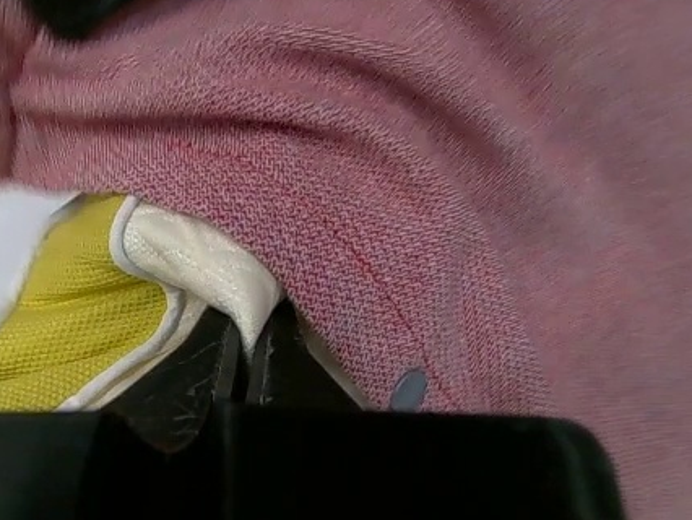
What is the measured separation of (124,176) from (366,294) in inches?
2.17

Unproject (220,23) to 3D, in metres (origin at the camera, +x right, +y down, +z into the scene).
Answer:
(-0.027, -0.050, 0.131)

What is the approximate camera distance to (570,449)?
0.110 feet

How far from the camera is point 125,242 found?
12.5 centimetres

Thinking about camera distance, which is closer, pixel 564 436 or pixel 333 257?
pixel 564 436

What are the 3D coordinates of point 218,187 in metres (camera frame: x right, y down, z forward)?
(-0.025, -0.014, 0.123)

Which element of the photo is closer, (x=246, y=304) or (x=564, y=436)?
(x=564, y=436)

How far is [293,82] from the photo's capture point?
0.430 feet

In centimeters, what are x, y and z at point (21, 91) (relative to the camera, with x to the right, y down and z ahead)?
(-7.4, -3.8, 13.6)

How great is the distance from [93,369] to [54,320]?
0.056 ft

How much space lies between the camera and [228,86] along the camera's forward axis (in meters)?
0.125

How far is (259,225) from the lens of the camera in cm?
12.2

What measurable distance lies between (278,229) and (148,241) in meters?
0.026

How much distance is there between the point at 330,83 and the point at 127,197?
50 mm

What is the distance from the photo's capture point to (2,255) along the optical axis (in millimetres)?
417

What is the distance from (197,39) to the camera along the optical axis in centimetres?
12.9

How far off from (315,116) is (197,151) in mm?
26

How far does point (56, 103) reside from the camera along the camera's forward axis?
0.132 meters

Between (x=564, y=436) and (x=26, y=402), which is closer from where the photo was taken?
(x=564, y=436)

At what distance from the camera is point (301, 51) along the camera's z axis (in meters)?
0.134

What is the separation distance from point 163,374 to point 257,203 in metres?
0.042
